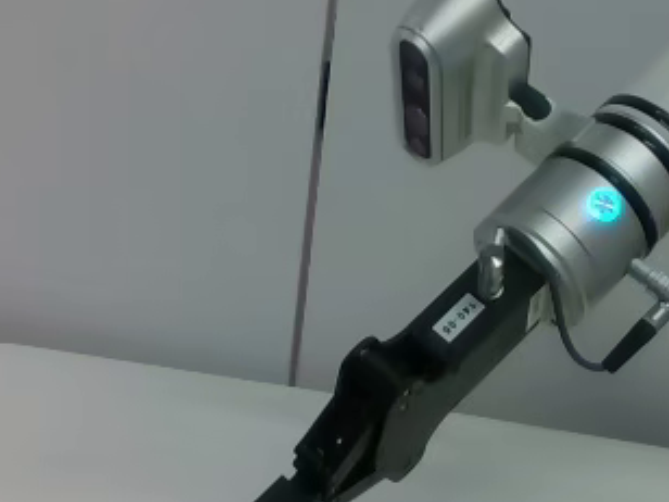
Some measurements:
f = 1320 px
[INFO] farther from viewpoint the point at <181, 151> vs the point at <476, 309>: point at <181, 151>
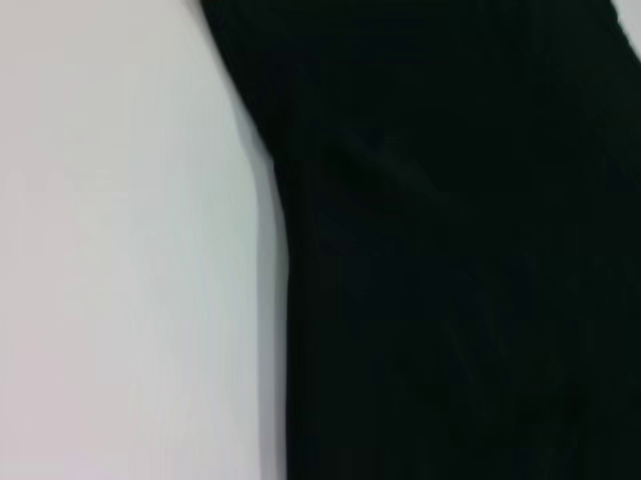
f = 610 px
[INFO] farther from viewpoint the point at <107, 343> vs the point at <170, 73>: point at <170, 73>
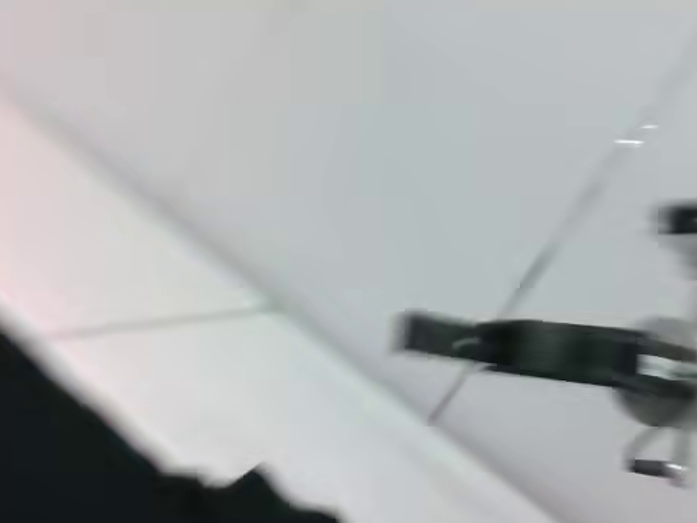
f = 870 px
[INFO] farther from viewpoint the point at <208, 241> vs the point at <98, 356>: point at <208, 241>
